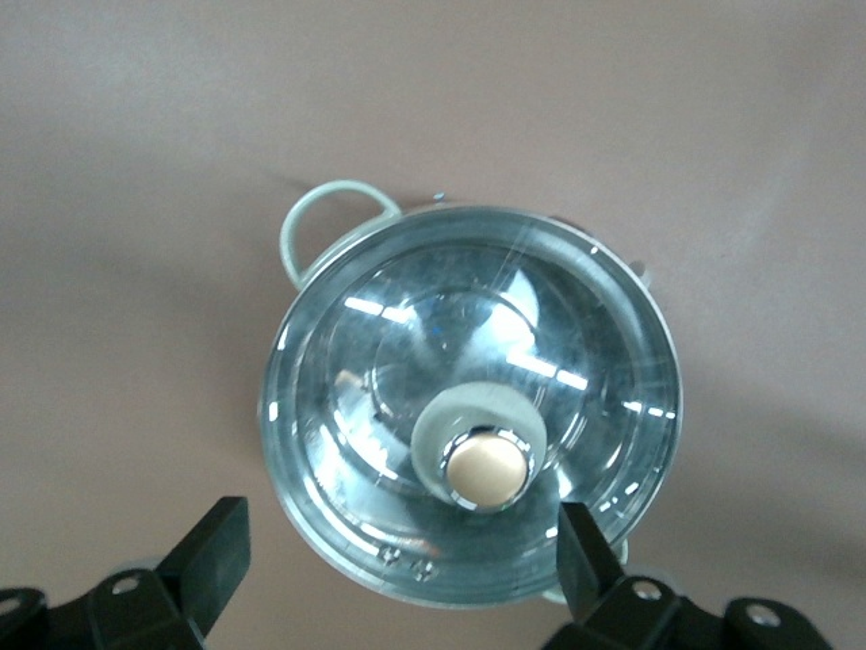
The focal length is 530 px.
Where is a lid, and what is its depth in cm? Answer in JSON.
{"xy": [474, 373], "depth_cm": 38.8}
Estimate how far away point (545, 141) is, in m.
0.398
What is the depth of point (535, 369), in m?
0.387
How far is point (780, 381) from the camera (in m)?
0.446
